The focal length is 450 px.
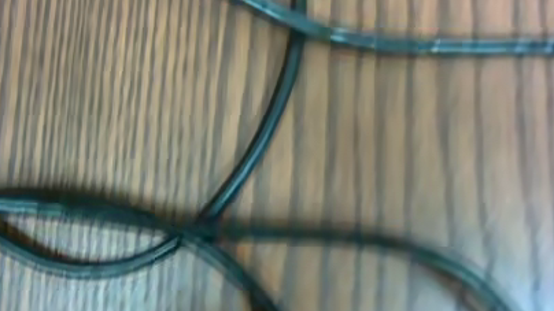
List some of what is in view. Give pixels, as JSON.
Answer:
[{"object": "cables", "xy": [257, 145]}]

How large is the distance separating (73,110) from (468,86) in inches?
4.54

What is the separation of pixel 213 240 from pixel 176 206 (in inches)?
0.58

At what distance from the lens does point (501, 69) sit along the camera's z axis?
0.439 ft

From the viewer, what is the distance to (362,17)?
0.14 meters

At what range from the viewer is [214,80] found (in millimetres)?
132

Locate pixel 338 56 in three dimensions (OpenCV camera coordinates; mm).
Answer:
(17, -29, 133)

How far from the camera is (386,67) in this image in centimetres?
13.3

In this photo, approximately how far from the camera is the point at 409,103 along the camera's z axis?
0.13 meters

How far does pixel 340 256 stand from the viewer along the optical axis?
0.407 feet

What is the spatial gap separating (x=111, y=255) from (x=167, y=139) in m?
0.04

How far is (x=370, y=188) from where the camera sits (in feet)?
0.42

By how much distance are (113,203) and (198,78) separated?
0.04 metres

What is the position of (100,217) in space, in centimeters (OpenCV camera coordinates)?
(-5.0, 1.7, 12.1)

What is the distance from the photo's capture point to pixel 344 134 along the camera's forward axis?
13.0 centimetres
